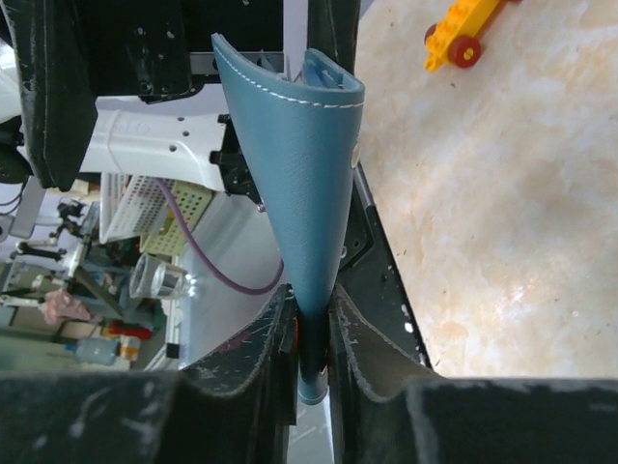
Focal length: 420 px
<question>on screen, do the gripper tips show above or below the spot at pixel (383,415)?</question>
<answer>above</answer>
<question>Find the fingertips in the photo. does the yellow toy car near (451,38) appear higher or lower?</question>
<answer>higher</answer>
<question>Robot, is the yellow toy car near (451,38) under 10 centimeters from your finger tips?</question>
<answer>no</answer>
